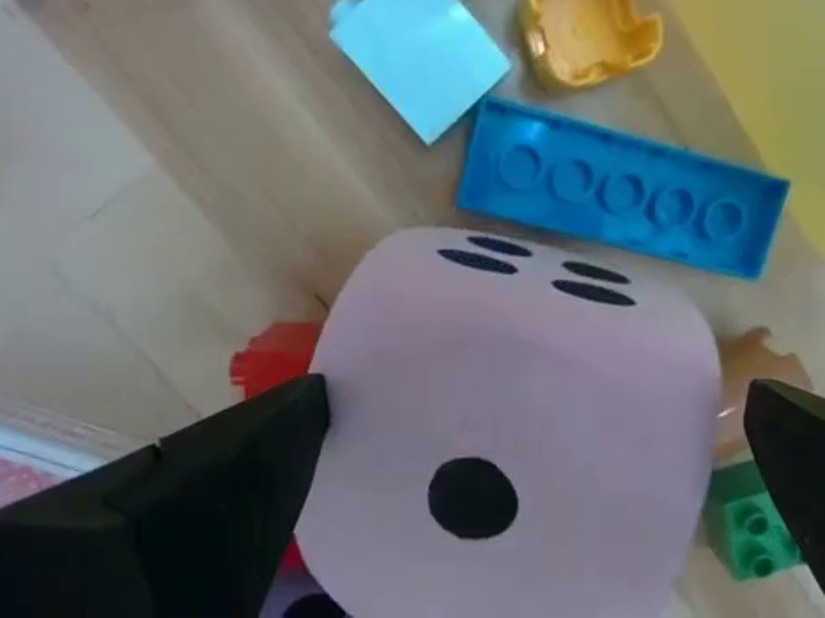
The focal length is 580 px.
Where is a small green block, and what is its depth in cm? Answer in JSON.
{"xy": [751, 530], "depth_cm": 18.6}
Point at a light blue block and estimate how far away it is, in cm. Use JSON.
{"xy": [420, 55], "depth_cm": 14.6}
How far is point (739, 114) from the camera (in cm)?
17.3
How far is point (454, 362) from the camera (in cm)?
10.5
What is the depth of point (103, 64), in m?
0.153
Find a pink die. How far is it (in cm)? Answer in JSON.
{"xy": [512, 431], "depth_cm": 10.5}
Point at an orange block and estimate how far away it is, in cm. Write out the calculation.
Location: (592, 23)
Endpoints: (521, 35), (664, 35)
Apparent size = 664 - 521 = 143 px
Physical size ≈ 3.8 cm
Depth = focal length · physical size / apparent size = 580 · 3.8 / 143 = 15.4 cm
